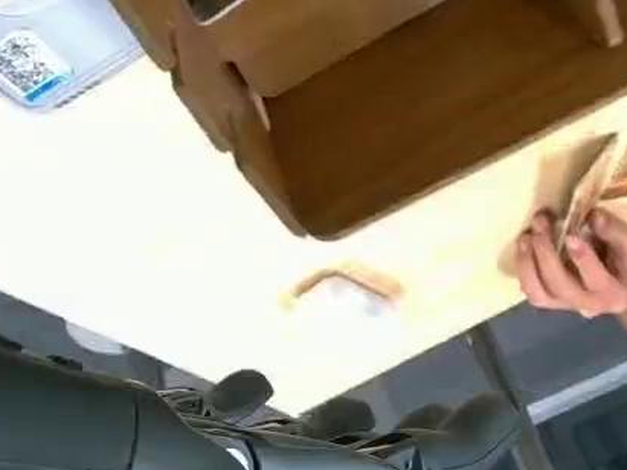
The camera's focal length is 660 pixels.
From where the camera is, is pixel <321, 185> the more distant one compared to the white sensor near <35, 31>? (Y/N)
N

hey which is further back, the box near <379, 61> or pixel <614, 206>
pixel <614, 206>

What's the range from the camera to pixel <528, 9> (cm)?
19.8 cm

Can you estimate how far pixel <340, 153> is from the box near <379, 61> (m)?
0.037 m

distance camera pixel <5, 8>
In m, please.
0.223 m

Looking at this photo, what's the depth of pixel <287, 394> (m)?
0.616 m

